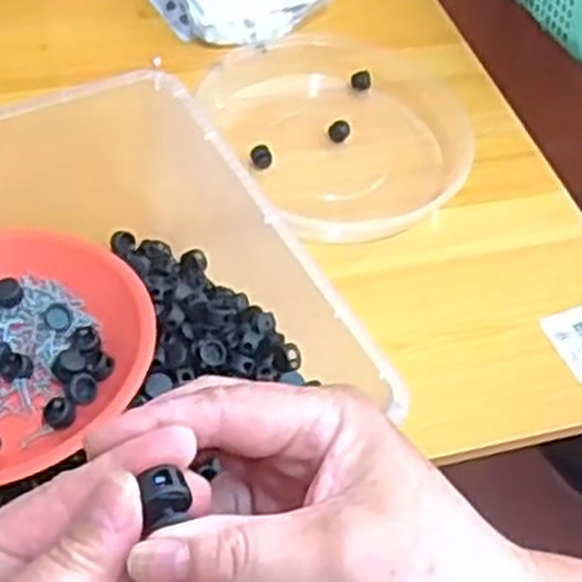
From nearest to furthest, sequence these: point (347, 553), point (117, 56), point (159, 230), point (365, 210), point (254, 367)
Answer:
point (347, 553) → point (254, 367) → point (159, 230) → point (365, 210) → point (117, 56)

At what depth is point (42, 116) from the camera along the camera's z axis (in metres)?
0.686

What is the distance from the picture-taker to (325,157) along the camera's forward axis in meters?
0.833

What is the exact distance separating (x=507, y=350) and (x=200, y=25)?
18.18 inches

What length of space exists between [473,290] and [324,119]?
228 millimetres

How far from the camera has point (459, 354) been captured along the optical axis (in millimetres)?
705

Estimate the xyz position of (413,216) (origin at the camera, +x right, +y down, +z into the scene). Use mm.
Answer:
(107, -65, 809)

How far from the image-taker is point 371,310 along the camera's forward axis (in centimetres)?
70.7

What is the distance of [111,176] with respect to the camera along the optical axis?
2.278ft

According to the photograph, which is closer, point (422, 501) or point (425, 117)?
point (422, 501)

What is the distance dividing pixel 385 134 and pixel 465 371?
0.265 metres

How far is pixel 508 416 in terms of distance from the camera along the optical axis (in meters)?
0.684

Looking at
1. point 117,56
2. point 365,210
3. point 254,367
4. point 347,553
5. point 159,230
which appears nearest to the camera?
point 347,553

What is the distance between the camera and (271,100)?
0.840m

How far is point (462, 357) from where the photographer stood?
70.4 centimetres

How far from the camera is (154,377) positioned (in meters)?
0.533

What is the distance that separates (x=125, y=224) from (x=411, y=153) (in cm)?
29.3

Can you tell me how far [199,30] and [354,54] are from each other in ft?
0.537

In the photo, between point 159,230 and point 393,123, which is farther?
point 393,123

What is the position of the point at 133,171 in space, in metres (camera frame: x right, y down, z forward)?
(-0.120, -0.090, 0.690)

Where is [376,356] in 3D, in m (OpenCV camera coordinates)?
(0.046, 0.035, 0.492)

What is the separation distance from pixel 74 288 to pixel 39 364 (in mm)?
66

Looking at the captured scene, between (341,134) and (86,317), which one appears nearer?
(86,317)
